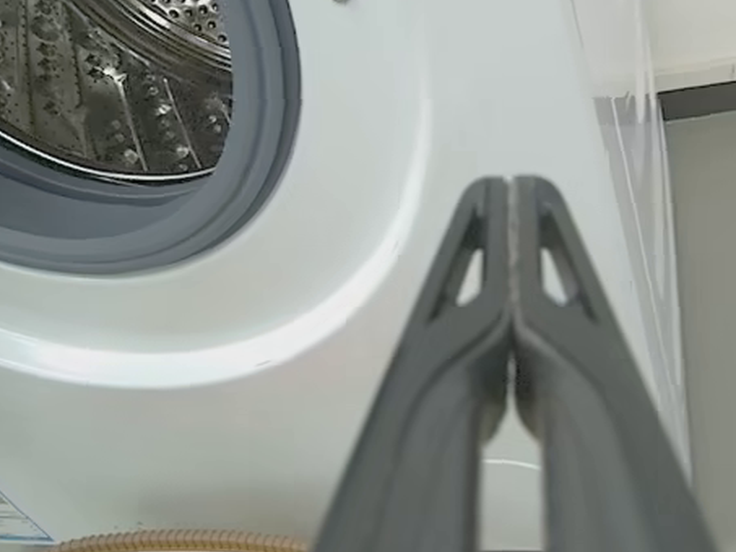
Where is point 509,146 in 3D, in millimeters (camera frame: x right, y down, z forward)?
(64, -59, 358)

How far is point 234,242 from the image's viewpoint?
0.48 metres

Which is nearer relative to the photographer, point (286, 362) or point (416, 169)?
point (416, 169)

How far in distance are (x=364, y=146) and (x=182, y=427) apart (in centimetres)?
27.7

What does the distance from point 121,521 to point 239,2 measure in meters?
0.49

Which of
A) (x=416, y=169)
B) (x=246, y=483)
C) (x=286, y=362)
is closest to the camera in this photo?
(x=416, y=169)

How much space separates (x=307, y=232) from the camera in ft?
1.50

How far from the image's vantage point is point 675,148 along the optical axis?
93.1 centimetres

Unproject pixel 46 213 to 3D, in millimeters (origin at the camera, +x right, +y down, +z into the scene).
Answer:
(-204, -43, 549)

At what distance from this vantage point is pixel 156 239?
0.49 meters

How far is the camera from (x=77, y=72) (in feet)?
2.49

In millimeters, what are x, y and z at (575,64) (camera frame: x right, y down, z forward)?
(86, -89, 321)

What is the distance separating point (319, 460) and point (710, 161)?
588 mm

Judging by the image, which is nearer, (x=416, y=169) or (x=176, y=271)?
(x=416, y=169)

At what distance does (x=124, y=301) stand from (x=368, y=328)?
172 mm

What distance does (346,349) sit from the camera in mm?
485

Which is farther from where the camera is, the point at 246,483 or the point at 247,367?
the point at 246,483

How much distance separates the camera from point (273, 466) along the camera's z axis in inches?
23.52

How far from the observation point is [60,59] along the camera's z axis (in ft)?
2.49

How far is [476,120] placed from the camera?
13.87 inches

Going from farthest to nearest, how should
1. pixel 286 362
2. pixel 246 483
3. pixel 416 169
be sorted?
pixel 246 483
pixel 286 362
pixel 416 169

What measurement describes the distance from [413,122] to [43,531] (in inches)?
22.32

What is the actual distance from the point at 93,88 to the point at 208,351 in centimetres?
34.3
